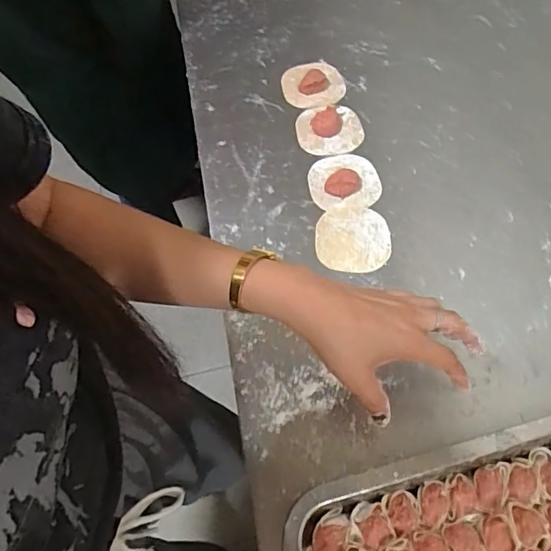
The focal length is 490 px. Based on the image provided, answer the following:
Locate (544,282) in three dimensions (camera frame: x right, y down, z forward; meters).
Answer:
(0.283, 0.007, 0.487)

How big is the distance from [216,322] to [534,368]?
926 millimetres

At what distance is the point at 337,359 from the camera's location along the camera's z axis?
0.350 meters

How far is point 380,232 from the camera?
54.1cm

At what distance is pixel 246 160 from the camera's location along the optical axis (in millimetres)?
609

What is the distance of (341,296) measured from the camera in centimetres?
35.1

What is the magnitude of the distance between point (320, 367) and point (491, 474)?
0.575 feet

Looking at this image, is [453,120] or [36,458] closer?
[36,458]

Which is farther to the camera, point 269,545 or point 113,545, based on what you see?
point 269,545

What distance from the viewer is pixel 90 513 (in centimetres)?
31.9

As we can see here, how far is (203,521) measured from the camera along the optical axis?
1199 millimetres

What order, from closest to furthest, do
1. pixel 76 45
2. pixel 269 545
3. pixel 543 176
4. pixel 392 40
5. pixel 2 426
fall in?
1. pixel 2 426
2. pixel 269 545
3. pixel 543 176
4. pixel 392 40
5. pixel 76 45

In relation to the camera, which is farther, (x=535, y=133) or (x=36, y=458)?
(x=535, y=133)

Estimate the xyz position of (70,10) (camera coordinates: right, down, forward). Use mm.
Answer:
(-288, -378, 708)

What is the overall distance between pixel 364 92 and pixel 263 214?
8.86 inches

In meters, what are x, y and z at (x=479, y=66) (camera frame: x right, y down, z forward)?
(0.278, -0.286, 0.621)

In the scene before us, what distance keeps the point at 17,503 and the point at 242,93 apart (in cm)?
56.6

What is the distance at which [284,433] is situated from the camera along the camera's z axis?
47.0 centimetres

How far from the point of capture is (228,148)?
0.619 metres

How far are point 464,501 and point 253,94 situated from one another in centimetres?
53.5

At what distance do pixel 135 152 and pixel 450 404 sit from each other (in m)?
0.635

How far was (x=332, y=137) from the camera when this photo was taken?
59.7 cm

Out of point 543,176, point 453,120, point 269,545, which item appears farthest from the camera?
point 453,120
